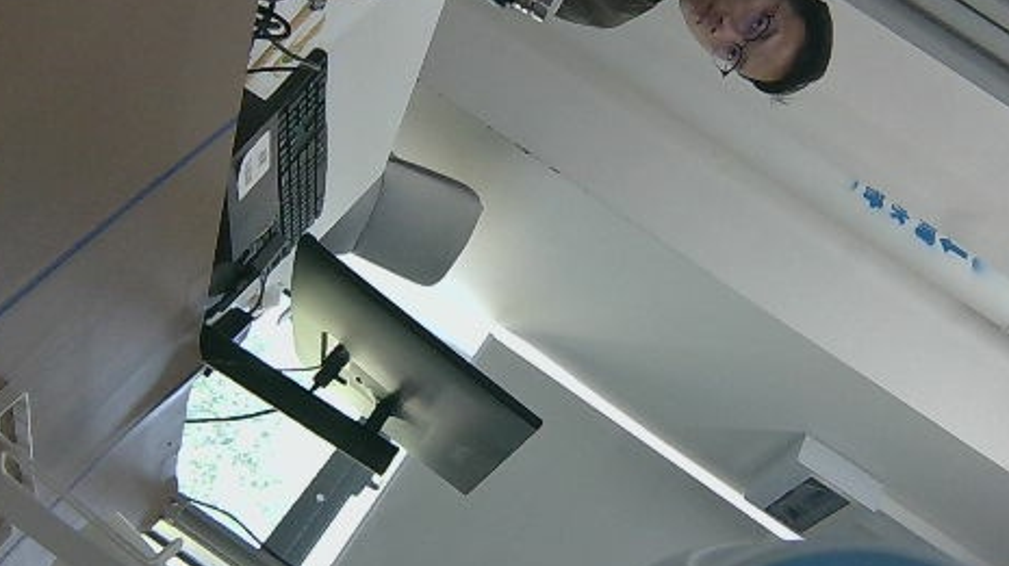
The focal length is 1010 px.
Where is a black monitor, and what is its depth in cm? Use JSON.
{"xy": [445, 410], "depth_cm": 115.0}
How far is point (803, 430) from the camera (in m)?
2.623
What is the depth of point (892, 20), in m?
0.471
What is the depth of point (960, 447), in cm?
240.8
